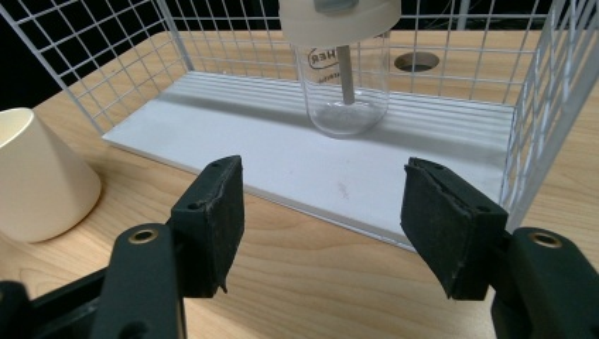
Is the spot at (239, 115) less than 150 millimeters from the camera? No
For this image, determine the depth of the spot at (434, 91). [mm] Approximately 312 millimeters
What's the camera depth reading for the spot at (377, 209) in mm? Approximately 206 millimeters
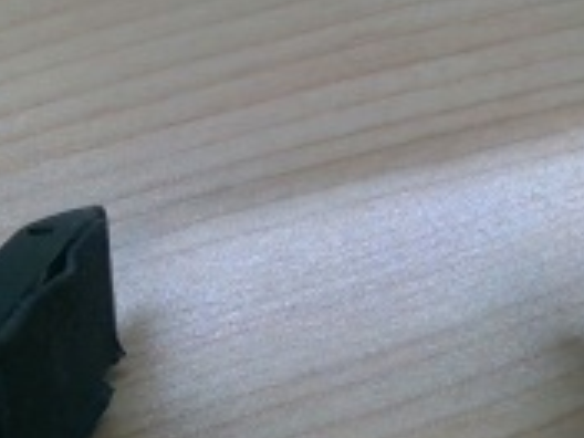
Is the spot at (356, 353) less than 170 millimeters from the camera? Yes
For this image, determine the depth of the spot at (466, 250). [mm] Approximately 113 millimeters
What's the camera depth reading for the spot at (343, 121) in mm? Approximately 125 millimeters
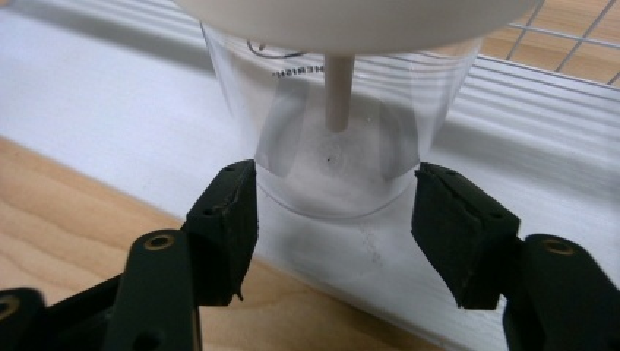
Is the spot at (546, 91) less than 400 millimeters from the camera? Yes
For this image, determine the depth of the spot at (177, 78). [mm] Approximately 177 millimeters
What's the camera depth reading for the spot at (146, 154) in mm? Approximately 149 millimeters
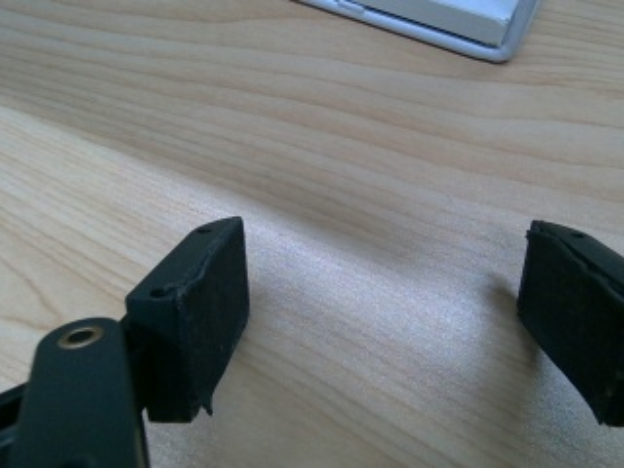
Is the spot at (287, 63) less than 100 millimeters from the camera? No
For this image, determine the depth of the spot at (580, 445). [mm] Approximately 86 millimeters
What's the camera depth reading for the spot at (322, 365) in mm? Approximately 99 millimeters
